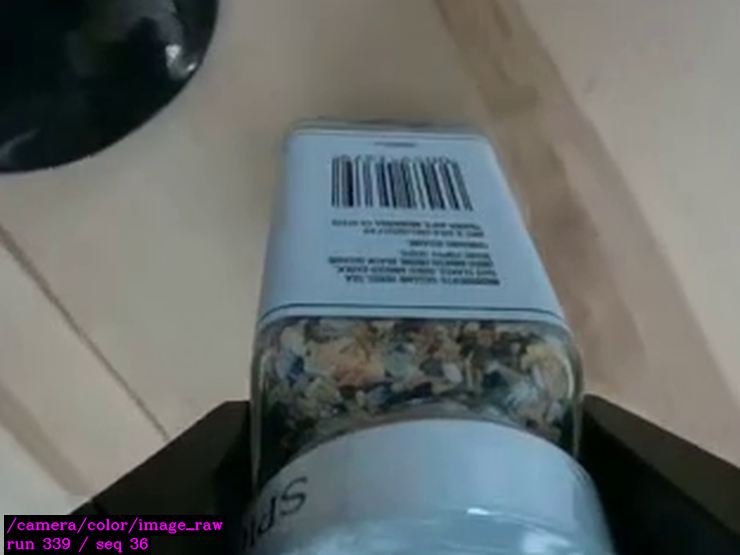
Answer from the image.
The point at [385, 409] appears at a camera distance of 9.1 cm.
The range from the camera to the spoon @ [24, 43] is 14.8 cm.
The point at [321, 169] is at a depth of 13.0 cm.
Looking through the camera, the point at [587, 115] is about 16.5 cm away.
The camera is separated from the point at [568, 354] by 9.6 cm.
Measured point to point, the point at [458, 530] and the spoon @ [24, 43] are 12.6 cm apart.
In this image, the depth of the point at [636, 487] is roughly 8.8 cm.
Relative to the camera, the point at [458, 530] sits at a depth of 7.5 cm.
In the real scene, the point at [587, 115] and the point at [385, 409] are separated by 9.9 cm, point to point.
